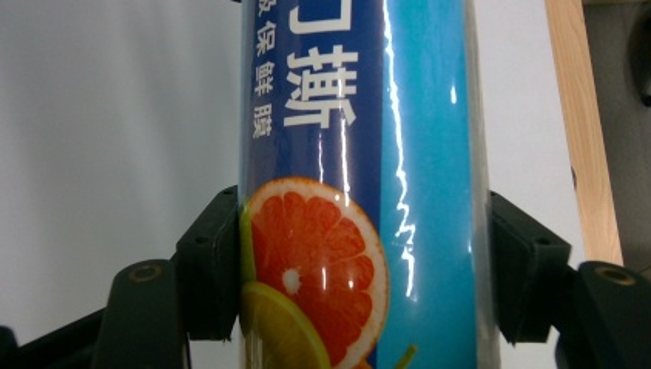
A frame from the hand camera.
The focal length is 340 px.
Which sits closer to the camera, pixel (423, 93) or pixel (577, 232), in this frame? Pixel (423, 93)
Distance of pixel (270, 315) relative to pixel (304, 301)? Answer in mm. 9 millimeters
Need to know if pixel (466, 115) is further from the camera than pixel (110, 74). No
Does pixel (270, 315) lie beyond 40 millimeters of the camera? Yes
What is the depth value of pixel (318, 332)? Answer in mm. 65 millimeters
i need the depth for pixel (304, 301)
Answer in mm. 67 millimeters
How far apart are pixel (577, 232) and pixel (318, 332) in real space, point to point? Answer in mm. 391 millimeters
